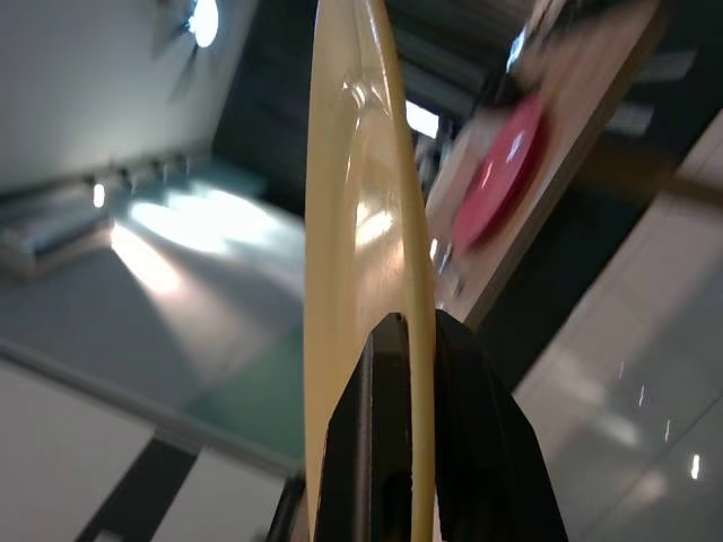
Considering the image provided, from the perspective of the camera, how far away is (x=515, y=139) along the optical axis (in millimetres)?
600

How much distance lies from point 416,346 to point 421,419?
0.037 feet

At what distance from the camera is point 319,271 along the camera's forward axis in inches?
8.39

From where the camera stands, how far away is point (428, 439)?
0.068 m

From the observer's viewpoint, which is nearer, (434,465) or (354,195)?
(434,465)

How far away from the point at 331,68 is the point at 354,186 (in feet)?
0.145

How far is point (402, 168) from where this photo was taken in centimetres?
7.9

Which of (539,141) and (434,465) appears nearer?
(434,465)

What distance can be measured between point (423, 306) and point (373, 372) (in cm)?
1.4

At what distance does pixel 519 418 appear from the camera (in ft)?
0.232

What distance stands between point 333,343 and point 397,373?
0.422 ft

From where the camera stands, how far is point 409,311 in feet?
0.248

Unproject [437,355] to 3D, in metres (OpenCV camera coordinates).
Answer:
(0.013, 0.016, 0.080)

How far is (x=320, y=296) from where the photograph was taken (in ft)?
0.699

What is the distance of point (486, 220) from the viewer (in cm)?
56.6

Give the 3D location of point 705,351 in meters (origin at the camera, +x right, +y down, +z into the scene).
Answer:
(0.687, 0.176, 0.920)

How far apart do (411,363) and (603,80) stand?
1.640ft

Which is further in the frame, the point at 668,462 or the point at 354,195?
the point at 668,462

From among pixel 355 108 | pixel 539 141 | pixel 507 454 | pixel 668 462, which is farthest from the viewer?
pixel 668 462

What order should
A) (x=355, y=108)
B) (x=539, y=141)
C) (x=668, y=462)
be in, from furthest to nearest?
(x=668, y=462), (x=539, y=141), (x=355, y=108)

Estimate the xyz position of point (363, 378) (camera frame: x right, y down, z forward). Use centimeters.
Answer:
(0.0, 1.9, 7.7)

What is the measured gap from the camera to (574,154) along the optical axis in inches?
18.42
